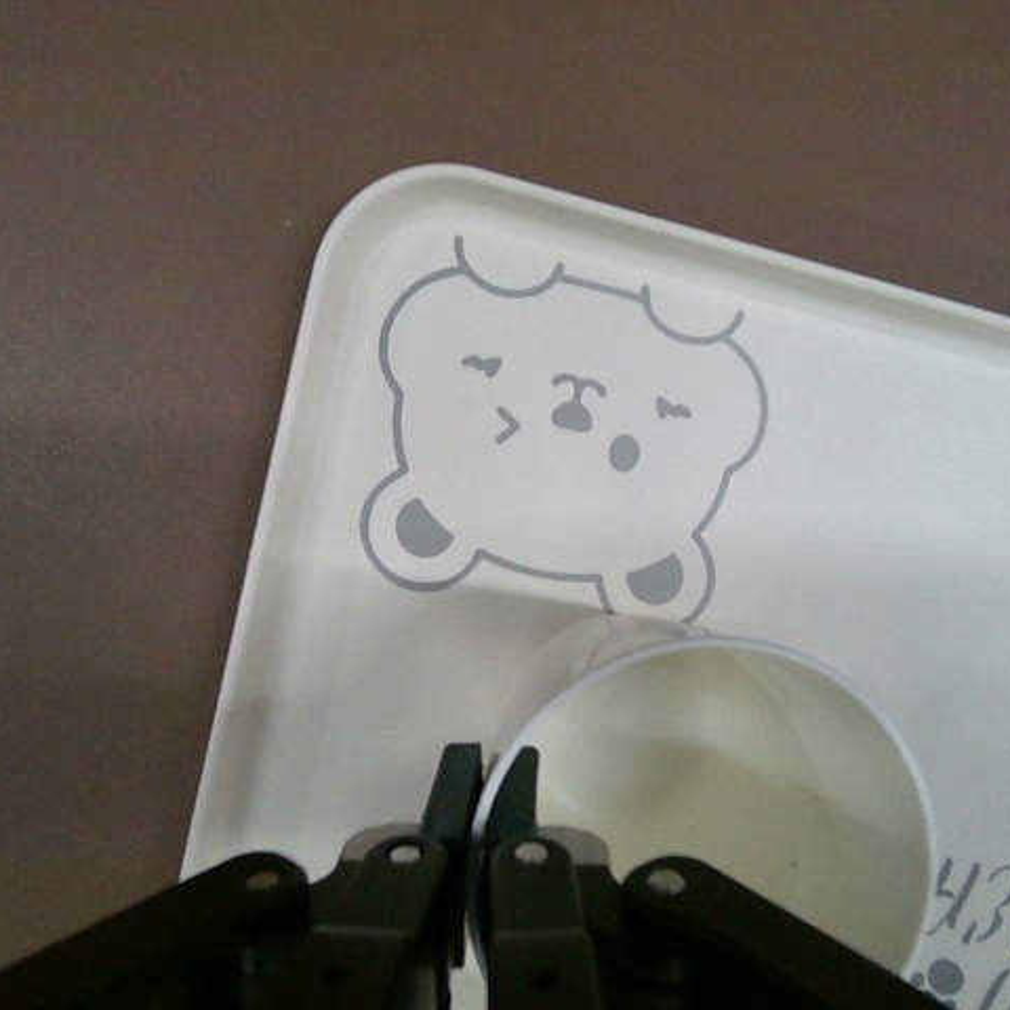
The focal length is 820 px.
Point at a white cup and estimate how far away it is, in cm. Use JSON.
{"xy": [716, 748], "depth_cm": 20.8}
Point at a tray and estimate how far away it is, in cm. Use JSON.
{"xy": [567, 409], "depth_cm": 21.2}
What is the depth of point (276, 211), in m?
0.20
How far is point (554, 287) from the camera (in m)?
0.21
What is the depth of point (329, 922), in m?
0.10
